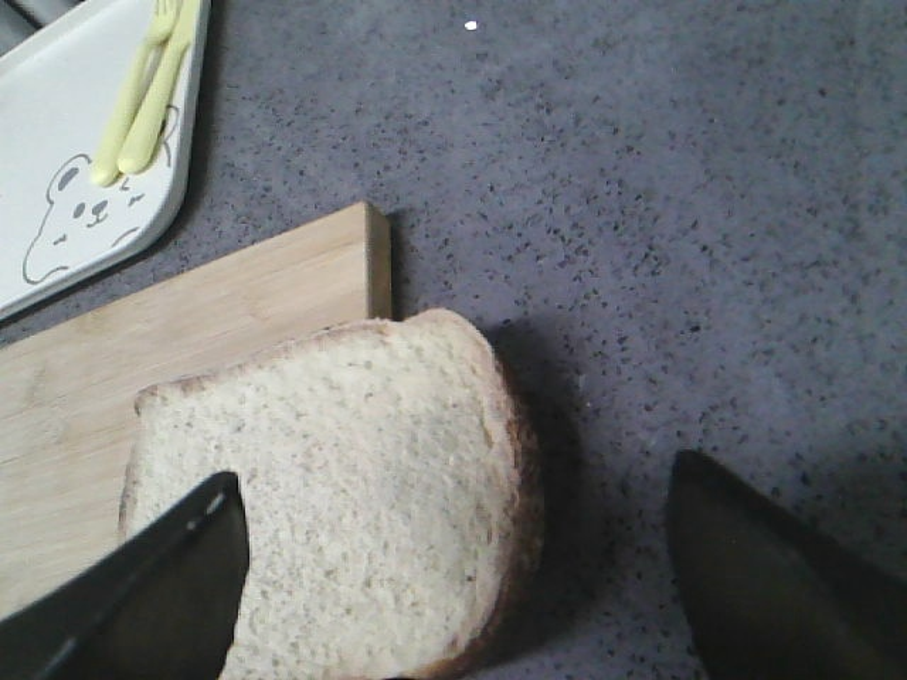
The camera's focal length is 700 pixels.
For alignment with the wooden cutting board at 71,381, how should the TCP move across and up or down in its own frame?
Shift 16.7cm left and 5.9cm down.
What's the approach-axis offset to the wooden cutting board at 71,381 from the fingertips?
Around 17.6cm to go.
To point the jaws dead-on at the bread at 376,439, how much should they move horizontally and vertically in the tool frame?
Shift 2.4cm left and 2.8cm down.
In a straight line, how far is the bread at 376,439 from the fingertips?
It measures 8.2cm.
